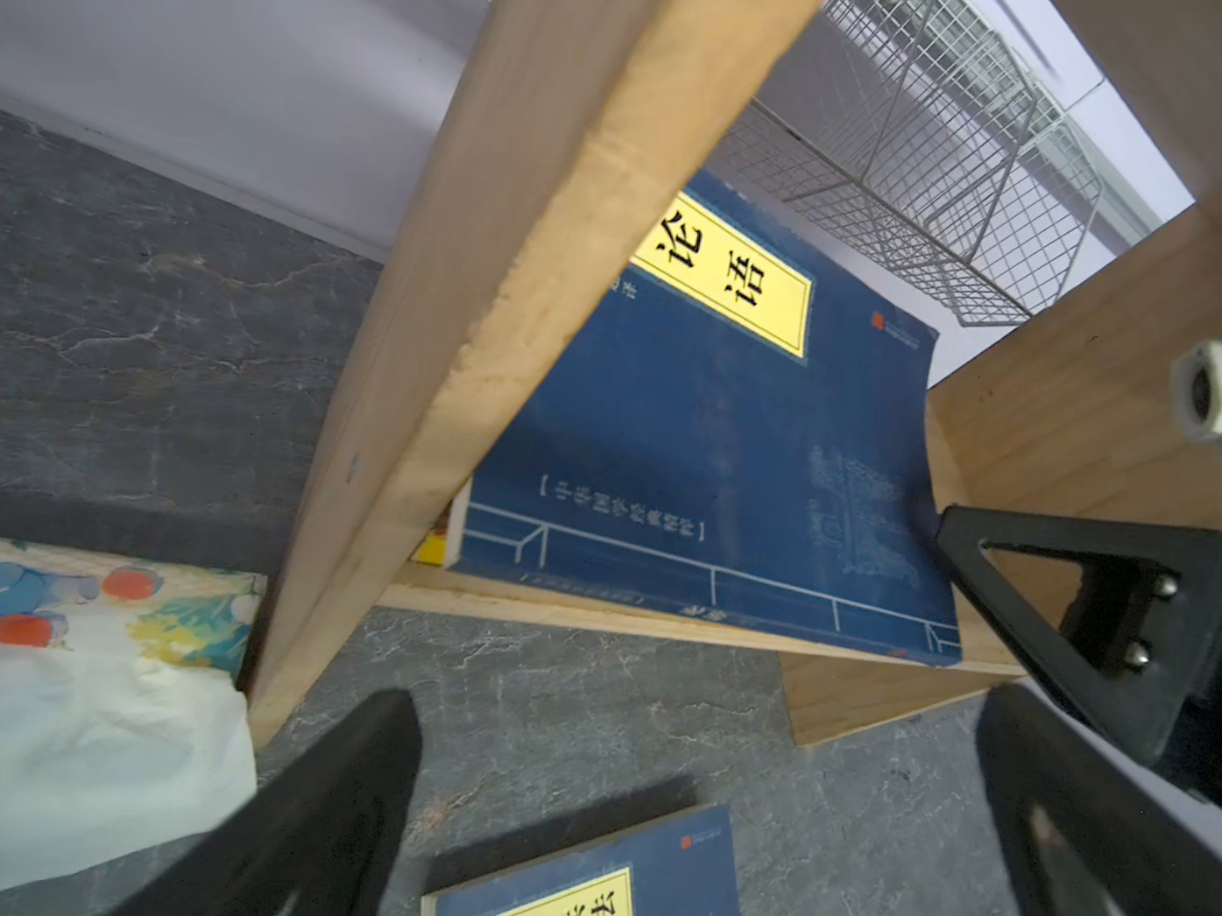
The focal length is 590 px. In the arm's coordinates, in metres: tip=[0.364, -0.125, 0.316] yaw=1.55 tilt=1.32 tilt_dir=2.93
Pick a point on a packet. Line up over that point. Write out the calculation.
Packet: pixel (17, 692)
Spot straight below the gripper: below the picture
Gap right in the picture ≈ -0.120 m
Gap up in the picture ≈ 0.051 m
Picture right, in the arm's axes = (cos(yaw), sin(yaw)) = (cos(1.55), sin(1.55)) = (0.021, 1.000)
Picture up, in the arm's axes = (-sin(yaw), cos(yaw)) = (-1.000, 0.021)
Move = gap right × picture right + gap up × picture up = -0.120 × (0.021, 1.000) + 0.051 × (-1.000, 0.021) = (-0.054, -0.119) m
New position = tip + move = (0.364, -0.125) + (-0.054, -0.119) = (0.310, -0.244) m
Distance to move = √((-0.054)² + (-0.119)²) = 0.131 m
Lined up before moving (within 0.02 m)? 0.131 ≥ 0.02, so no
